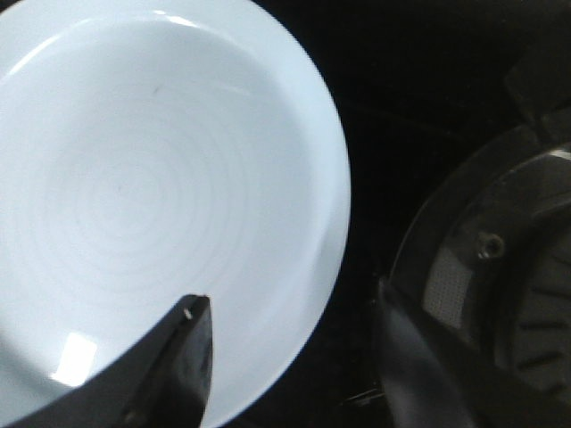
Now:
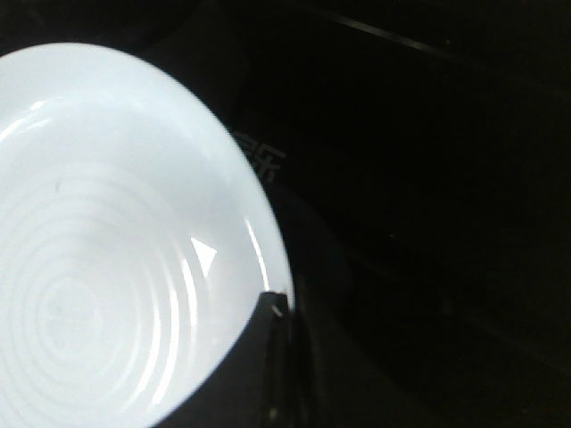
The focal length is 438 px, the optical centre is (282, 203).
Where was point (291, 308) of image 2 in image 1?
on the gripper
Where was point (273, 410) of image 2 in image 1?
on the gripper
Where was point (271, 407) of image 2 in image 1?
on the gripper
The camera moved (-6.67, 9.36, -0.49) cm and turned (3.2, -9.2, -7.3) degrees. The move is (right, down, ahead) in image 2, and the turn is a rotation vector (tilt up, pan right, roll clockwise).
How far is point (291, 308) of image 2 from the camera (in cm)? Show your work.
In image 1: it moves with the camera, so can't triangulate
Depth ≈ 10.1 cm
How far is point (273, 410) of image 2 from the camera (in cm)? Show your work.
In image 1: it moves with the camera, so can't triangulate
Depth ≈ 6.5 cm
